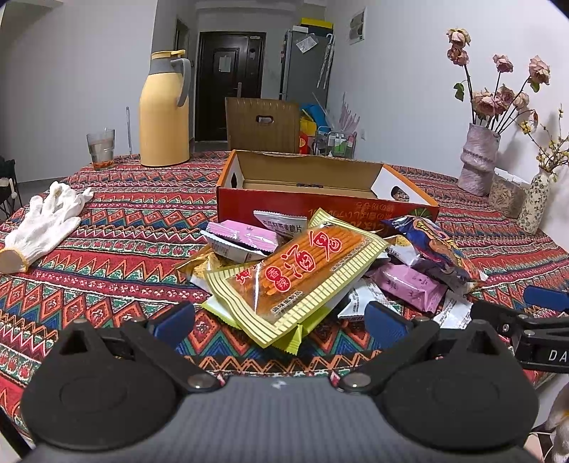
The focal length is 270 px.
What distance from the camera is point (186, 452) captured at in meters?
0.035

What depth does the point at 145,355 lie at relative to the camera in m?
0.068

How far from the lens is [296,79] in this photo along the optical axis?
273.2cm

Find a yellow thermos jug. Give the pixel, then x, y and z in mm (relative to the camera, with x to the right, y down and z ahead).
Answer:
(165,110), at (-282, -313, 558)

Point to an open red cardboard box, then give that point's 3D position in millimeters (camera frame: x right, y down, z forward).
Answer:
(320, 208), at (48, -35, 314)

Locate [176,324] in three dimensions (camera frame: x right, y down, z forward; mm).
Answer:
(-48, 40, 112)

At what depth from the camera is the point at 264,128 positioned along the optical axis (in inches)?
48.91

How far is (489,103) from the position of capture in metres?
0.487

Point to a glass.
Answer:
(101,146)

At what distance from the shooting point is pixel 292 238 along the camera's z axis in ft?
0.936

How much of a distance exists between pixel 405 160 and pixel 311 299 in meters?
1.481

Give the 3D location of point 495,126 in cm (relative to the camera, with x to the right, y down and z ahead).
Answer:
(71.7, -37.2, 60.7)

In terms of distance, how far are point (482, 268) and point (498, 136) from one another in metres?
0.611

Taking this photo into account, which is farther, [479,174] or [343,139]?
[343,139]

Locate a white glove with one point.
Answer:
(46,220)

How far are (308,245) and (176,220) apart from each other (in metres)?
0.228

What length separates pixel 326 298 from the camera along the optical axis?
8.17 inches

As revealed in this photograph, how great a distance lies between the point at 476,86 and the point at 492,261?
88.7 centimetres

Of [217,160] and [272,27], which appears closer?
[217,160]

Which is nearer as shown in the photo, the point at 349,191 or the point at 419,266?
the point at 419,266

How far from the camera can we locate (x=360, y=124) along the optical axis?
2.022 m
